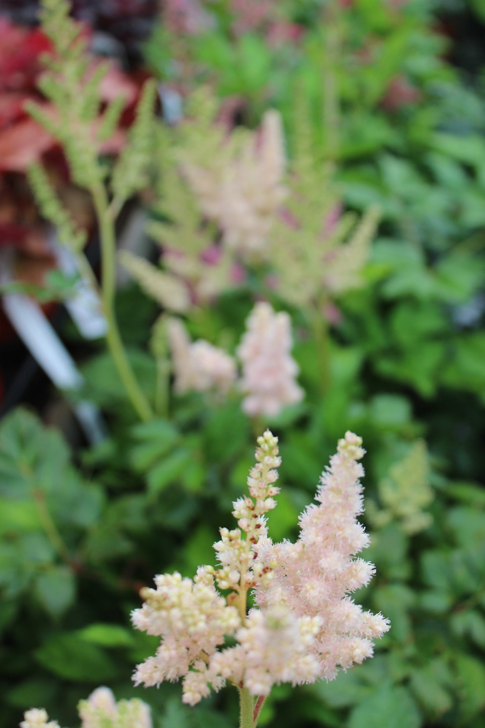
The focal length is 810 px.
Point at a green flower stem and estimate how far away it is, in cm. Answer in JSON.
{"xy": [108, 305], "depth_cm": 46.4}
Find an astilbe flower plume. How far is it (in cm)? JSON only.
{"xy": [281, 587], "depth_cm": 25.4}
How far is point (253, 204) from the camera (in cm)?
50.7
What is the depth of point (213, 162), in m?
0.508
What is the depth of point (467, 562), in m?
0.416
